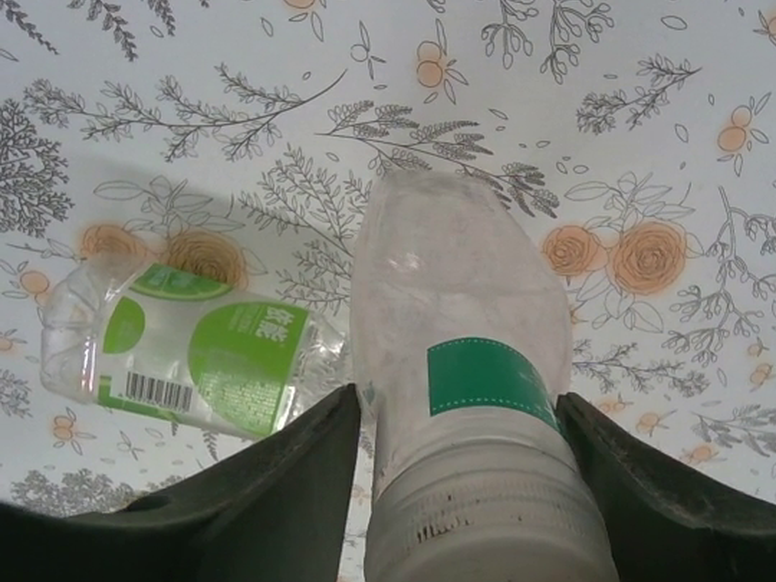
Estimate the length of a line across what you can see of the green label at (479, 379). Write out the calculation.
True size ≈ 2.6 cm
Endpoints: (429, 374), (543, 386)
Apparent size = sqrt((543 - 429)^2 + (386 - 374)^2) = 115 px
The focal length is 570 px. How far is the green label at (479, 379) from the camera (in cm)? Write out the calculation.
Depth = focal length * true size / apparent size = 570 * 2.6 / 115 = 12.9 cm
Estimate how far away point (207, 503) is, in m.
0.073
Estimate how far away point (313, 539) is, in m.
0.102
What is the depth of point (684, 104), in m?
0.247
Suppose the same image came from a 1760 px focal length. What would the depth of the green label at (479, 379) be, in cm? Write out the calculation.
Depth = focal length * true size / apparent size = 1760 * 2.6 / 115 = 39.8 cm
